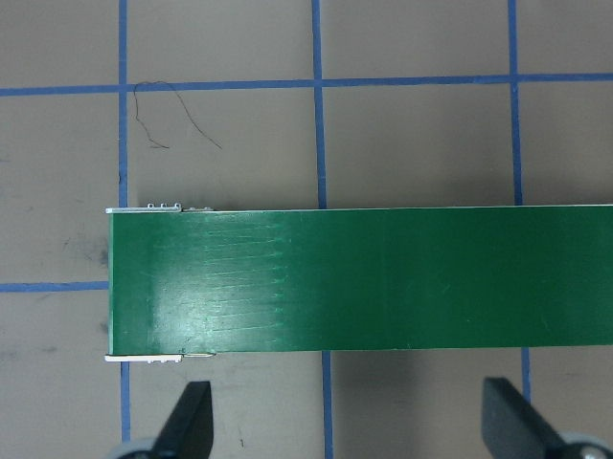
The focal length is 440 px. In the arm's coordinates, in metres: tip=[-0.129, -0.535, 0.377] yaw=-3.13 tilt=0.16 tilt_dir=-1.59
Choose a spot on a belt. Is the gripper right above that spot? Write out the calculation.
Belt: at (287, 281)
Going straight down, the gripper lands at: (320, 301)
Error right in the picture ≈ -0.034 m
Error up in the picture ≈ 0.021 m
Picture right, in the arm's axes = (cos(yaw), sin(yaw)) = (cos(-3.13), sin(-3.13)) = (-1.000, -0.012)
Picture up, in the arm's axes = (-sin(yaw), cos(yaw)) = (0.012, -1.000)
Move = error right × picture right + error up × picture up = -0.034 × (-1.000, -0.012) + 0.021 × (0.012, -1.000) = (0.034, -0.021) m
Goal = tip + move = (-0.129, -0.535) + (0.034, -0.021) = (-0.095, -0.556) m
Distance to move = √(0.034² + (-0.021)²) = 0.040 m
Lined up (within 0.02 m)? 0.040 ≥ 0.02, so no
